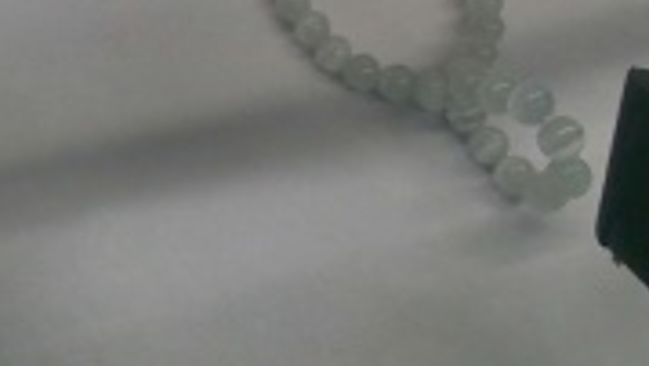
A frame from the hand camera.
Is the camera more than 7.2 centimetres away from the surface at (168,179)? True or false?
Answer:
true
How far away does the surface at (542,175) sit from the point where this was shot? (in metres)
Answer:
roughly 0.128 metres
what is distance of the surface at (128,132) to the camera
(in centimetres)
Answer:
roughly 11.9 centimetres
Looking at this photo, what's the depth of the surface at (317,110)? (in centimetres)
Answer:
roughly 12.7 centimetres
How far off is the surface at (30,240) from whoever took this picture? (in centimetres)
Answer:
roughly 10.9 centimetres
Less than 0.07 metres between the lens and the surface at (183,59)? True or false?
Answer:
false
